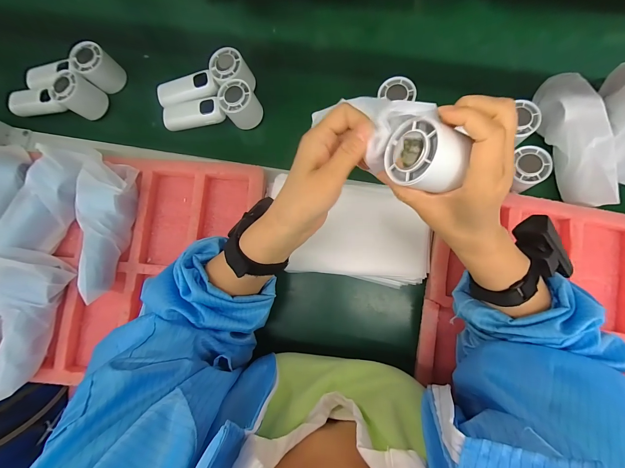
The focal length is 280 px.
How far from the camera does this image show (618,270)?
0.39 meters

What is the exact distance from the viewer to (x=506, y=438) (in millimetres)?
190

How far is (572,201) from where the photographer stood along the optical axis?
1.311ft

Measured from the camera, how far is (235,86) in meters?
0.42

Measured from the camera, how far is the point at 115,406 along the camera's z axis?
204 millimetres

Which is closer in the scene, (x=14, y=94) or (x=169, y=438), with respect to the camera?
(x=169, y=438)

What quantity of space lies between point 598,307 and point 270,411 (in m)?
0.32

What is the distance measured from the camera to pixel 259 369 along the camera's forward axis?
0.991ft

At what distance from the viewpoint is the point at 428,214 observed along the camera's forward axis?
0.825 feet

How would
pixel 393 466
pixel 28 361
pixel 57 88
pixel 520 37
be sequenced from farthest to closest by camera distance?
pixel 520 37 → pixel 57 88 → pixel 28 361 → pixel 393 466

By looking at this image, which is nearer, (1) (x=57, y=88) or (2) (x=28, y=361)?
(2) (x=28, y=361)

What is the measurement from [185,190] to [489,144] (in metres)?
0.40

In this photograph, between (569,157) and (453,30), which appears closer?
(569,157)

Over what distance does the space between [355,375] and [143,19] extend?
849mm

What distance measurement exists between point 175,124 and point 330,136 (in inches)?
13.17

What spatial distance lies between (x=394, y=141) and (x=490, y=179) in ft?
0.26

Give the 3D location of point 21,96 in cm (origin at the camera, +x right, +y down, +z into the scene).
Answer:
(-46.9, -22.2, 45.3)

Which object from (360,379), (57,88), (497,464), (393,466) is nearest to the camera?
(497,464)

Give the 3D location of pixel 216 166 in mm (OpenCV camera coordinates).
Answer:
(-144, -101, 423)

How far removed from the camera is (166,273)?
0.31m

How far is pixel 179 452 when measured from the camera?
0.17 m

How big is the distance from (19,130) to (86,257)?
312 mm

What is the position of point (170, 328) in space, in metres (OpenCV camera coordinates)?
(-0.139, 0.092, 0.275)
